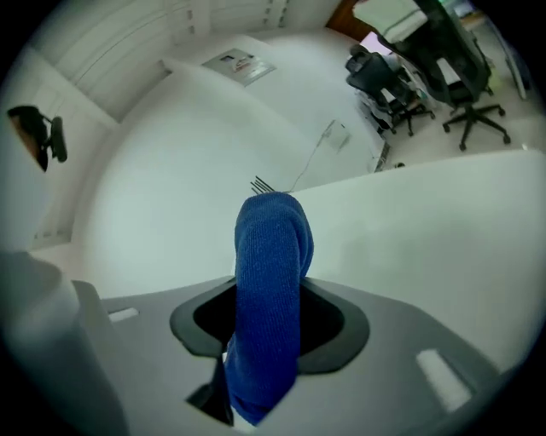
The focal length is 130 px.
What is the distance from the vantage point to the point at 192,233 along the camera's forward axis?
97.8cm

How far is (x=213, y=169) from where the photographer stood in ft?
3.221

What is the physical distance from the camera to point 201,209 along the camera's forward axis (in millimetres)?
984

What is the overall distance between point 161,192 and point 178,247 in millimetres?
506

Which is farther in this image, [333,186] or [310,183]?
[310,183]

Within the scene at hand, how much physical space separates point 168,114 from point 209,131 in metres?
0.531

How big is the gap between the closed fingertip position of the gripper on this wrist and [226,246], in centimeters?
101.7

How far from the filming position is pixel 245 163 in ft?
3.331

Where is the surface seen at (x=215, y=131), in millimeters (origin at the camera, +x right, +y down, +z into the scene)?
(-487, -727, 962)

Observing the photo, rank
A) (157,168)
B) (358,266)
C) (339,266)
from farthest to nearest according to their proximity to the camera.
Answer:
(157,168) > (339,266) > (358,266)

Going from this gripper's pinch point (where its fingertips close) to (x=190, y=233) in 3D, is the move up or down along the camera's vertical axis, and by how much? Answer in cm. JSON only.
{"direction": "down", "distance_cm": 11.1}

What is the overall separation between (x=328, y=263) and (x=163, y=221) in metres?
1.262

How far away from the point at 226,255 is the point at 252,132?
1.071 metres

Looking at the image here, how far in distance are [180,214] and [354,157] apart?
1632mm

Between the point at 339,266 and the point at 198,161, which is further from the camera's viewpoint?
the point at 198,161

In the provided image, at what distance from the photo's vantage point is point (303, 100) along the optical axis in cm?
91.3

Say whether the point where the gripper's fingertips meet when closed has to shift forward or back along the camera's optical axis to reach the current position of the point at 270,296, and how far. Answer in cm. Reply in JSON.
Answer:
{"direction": "back", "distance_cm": 3.1}

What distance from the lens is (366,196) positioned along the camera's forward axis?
208 mm

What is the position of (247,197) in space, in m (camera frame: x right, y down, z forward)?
(-0.190, -0.141, 1.031)

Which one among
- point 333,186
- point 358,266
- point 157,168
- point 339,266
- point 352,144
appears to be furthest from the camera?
point 352,144

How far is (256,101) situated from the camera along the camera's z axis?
2.774 feet

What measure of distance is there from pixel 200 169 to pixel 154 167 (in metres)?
0.457

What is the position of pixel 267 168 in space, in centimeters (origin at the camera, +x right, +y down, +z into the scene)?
(-3.0, -38.2, 102.5)

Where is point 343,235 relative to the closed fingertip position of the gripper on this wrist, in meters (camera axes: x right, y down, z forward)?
(0.133, -0.016, 0.099)

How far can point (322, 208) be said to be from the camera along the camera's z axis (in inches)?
13.00

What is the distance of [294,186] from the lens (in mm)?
971

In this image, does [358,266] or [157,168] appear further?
[157,168]
